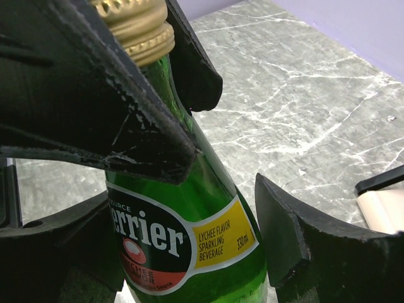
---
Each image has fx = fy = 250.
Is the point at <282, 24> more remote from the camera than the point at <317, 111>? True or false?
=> true
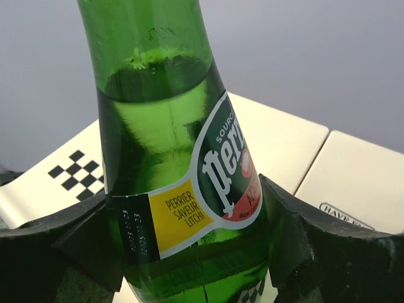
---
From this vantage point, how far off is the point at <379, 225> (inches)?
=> 7.2
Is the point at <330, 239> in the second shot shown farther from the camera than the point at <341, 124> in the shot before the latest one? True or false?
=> false
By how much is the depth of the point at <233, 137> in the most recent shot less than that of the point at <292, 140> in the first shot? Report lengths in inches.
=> 12.9
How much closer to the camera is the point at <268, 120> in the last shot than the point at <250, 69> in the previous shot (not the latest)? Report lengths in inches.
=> 10.4
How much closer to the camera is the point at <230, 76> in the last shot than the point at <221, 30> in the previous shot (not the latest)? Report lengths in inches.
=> 9.7
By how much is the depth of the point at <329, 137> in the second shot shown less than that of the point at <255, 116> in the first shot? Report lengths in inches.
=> 8.5
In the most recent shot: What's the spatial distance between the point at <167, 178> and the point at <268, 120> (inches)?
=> 8.1
